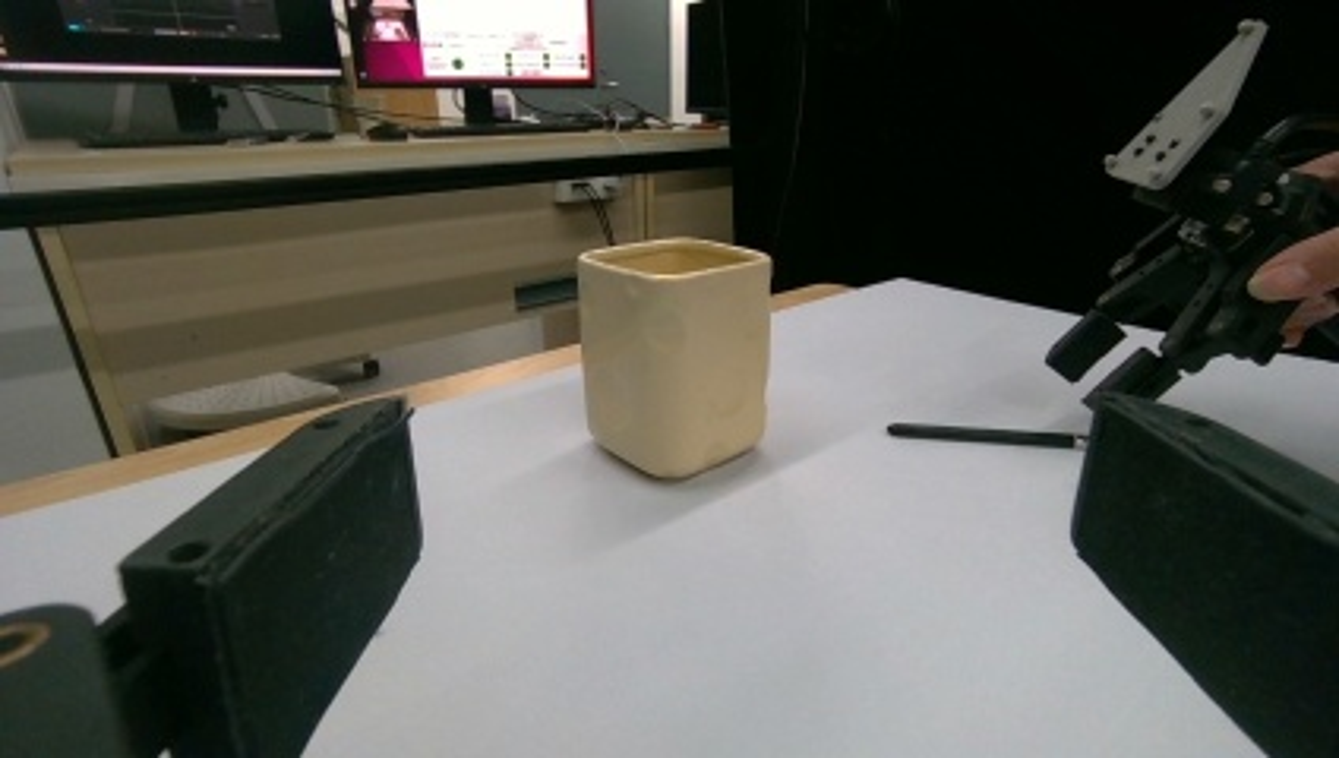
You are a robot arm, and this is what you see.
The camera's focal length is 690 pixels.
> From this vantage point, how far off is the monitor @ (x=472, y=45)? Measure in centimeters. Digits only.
171.2
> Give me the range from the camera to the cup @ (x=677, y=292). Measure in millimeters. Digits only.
312
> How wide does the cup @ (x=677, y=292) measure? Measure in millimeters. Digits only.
98
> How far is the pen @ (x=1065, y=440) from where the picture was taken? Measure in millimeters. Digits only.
385
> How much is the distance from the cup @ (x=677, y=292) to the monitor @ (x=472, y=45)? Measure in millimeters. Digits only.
1687
